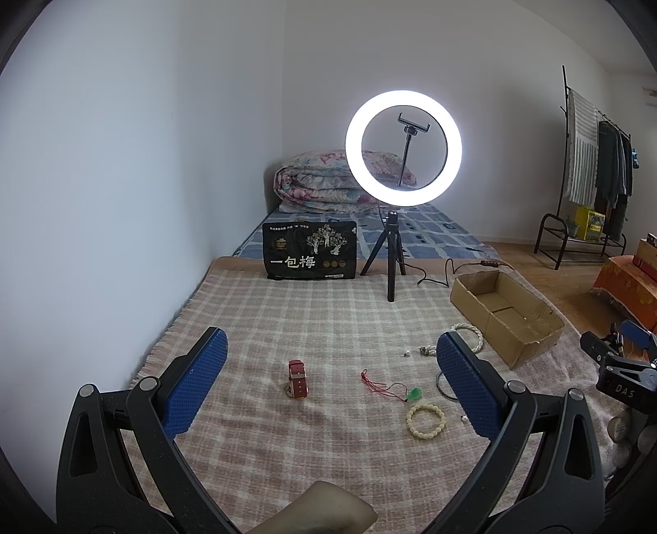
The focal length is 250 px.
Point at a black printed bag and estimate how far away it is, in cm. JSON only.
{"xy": [297, 251], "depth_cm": 62.4}
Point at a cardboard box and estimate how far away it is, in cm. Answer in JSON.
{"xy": [518, 325], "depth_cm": 43.5}
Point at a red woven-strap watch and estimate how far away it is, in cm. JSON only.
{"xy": [297, 371], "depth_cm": 31.7}
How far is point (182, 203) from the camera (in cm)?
51.3
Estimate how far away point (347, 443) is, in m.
0.261
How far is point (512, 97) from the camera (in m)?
1.311
